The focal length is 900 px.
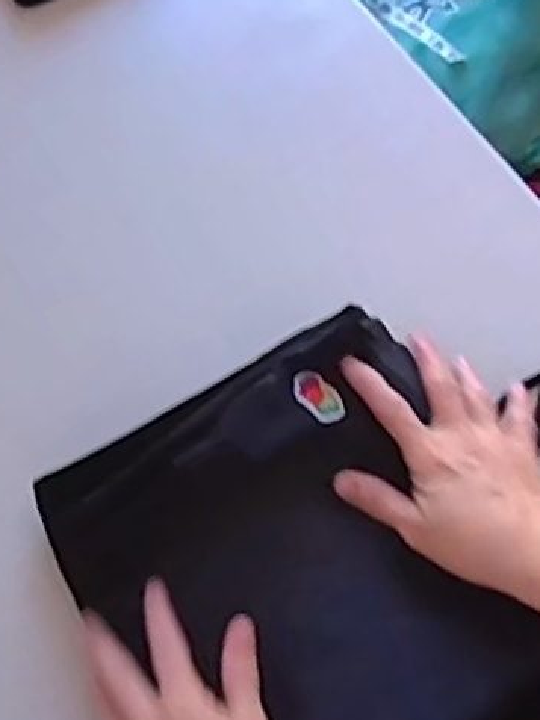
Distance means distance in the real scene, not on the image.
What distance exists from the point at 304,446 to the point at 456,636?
0.411ft

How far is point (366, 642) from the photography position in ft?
1.58

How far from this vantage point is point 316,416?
506mm

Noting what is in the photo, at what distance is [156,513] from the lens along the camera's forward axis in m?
0.51

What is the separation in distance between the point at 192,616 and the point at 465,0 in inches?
27.62

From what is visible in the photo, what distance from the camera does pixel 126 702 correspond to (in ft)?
1.53

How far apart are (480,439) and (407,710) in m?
0.14

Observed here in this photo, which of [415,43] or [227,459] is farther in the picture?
[415,43]

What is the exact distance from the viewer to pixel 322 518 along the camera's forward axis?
0.50 m

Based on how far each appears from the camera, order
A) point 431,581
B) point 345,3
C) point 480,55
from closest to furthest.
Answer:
1. point 431,581
2. point 345,3
3. point 480,55

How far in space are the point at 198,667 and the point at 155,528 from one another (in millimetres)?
80

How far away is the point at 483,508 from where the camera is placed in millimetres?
456

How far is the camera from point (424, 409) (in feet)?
1.64

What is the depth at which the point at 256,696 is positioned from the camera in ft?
1.50

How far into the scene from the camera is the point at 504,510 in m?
0.45

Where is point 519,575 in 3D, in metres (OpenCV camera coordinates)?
(0.120, 0.103, 0.440)

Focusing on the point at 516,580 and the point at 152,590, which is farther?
the point at 152,590

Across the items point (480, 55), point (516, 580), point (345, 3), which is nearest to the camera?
point (516, 580)

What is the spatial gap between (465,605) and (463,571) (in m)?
0.04

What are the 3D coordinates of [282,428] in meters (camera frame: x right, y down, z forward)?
(0.007, 0.038, 0.508)

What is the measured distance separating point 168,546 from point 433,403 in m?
0.17

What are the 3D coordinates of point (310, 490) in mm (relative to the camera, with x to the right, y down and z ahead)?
(22, 71, 500)
